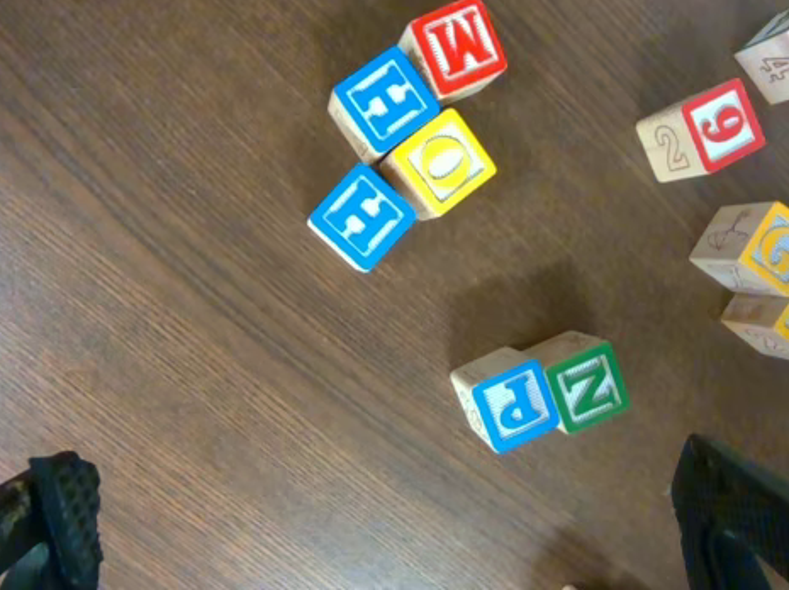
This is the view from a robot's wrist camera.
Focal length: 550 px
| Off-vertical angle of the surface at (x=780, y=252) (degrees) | 89 |
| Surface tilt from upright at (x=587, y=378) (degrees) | 89 |
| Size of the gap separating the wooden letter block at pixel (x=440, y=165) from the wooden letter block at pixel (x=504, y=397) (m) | 0.062 |
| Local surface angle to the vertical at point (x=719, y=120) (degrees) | 89 |
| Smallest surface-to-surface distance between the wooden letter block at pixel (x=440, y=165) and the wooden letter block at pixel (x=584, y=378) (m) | 0.069 |
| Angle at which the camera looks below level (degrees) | 79 |
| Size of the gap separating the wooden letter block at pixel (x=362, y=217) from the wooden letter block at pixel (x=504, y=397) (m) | 0.059 |
